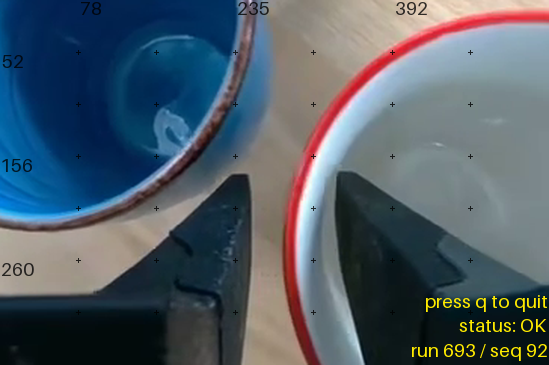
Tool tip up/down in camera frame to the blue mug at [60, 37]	up
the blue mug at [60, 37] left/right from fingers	0.072 metres to the left
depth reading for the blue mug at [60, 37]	0.159 metres
